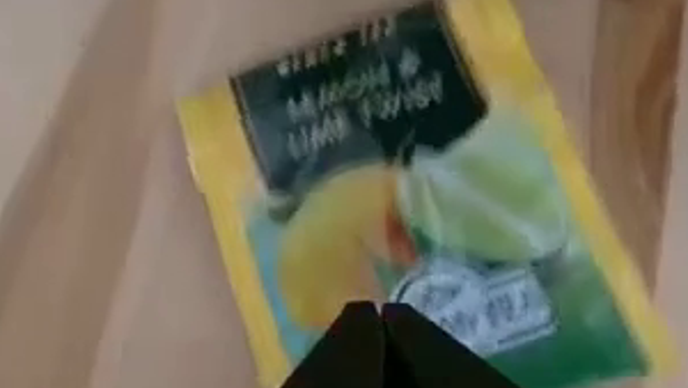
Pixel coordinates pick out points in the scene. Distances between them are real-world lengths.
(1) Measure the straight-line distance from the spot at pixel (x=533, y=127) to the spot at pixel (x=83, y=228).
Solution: 85 mm
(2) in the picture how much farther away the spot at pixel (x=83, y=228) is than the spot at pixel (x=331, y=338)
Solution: 49 mm
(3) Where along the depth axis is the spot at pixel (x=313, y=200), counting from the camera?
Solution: 132 mm
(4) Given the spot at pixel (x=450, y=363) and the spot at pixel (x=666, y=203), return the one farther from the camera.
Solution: the spot at pixel (x=666, y=203)
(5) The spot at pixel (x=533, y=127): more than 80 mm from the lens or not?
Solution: yes
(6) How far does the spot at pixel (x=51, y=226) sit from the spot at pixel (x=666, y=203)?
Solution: 112 mm
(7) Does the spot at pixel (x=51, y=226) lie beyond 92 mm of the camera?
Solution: yes
